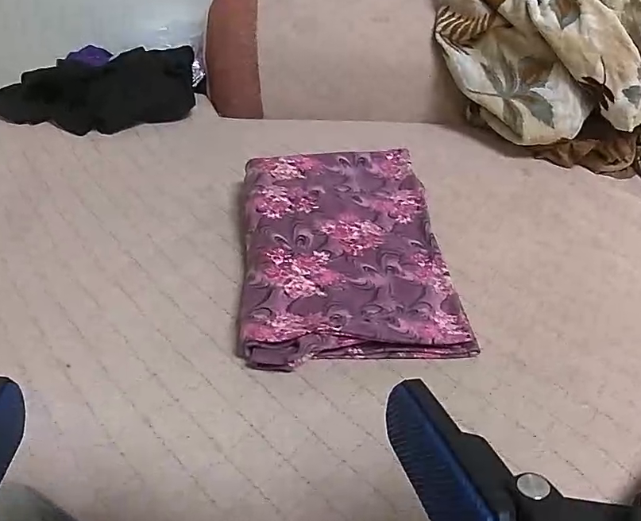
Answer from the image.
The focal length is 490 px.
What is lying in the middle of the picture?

A folded floral cloth

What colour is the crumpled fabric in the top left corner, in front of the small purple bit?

Black

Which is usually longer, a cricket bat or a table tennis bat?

A cricket bat is usually much longer than a table tennis bat.

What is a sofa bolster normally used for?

It is used to support your back, arms or head when you sit or lie down.

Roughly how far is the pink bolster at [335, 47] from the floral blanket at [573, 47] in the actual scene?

40.2 cm

